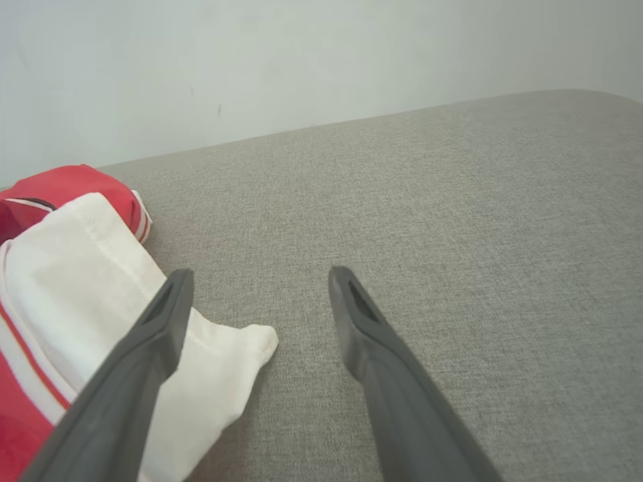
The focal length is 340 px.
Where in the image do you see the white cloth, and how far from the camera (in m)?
(105, 298), 0.131 m

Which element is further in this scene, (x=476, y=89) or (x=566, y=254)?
(x=476, y=89)

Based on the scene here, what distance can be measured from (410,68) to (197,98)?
0.320 metres

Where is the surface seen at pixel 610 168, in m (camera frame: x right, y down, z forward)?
(0.193, -0.048, 0.250)

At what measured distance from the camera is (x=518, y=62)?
21.06 inches

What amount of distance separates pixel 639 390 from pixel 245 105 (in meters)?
0.537

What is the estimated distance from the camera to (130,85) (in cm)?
49.8

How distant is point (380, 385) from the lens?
7.1cm

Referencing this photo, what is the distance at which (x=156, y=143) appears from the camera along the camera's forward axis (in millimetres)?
548

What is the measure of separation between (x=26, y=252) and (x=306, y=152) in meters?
0.241

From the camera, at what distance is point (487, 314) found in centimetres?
16.2

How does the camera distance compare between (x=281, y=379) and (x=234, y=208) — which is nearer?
(x=281, y=379)

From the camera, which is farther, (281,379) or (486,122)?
(486,122)

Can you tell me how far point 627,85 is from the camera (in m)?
0.562

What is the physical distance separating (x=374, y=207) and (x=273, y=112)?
1.231 feet

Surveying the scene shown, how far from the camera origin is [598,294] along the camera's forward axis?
0.167 metres

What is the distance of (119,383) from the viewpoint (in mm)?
61

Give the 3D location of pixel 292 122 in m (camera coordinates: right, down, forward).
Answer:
(-0.047, -0.189, 0.551)
